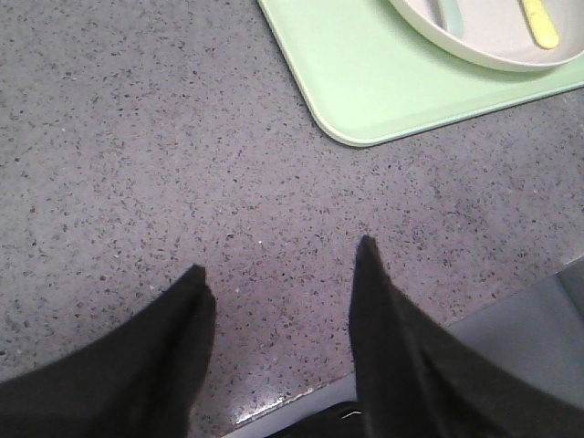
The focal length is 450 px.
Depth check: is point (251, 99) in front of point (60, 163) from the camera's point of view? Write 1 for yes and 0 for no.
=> 0
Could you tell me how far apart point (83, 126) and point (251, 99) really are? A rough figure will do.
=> 109 mm.
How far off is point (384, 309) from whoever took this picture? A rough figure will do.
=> 101 mm.
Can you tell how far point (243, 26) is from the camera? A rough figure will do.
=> 337 mm.
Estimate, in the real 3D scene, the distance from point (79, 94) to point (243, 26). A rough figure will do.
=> 127 mm.
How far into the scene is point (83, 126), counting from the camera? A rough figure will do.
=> 277 mm.
